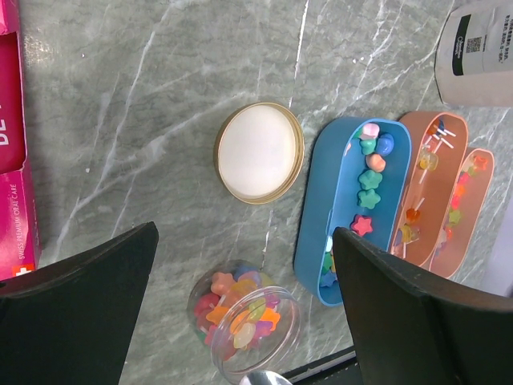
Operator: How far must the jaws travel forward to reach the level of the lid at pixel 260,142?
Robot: 4.8 in in the pointing direction.
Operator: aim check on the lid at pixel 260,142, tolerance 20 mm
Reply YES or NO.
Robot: NO
